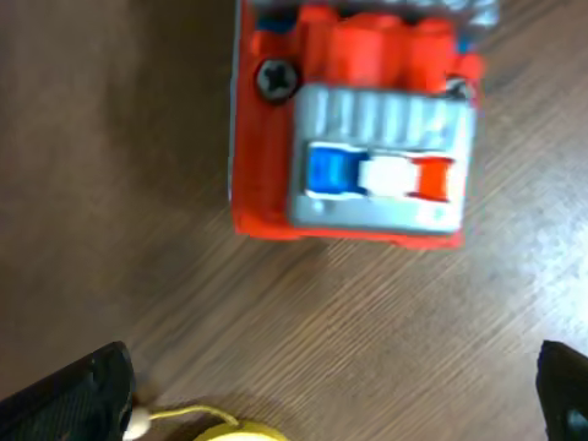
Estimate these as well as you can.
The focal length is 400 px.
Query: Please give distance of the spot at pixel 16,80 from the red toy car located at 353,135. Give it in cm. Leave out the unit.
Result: 14.0
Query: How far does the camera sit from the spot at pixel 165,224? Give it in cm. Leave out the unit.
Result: 15.3
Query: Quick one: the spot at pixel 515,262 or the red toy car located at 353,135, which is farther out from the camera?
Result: spot at pixel 515,262
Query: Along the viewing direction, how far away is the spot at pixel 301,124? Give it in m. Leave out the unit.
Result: 0.068
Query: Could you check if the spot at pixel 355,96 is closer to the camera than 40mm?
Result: no
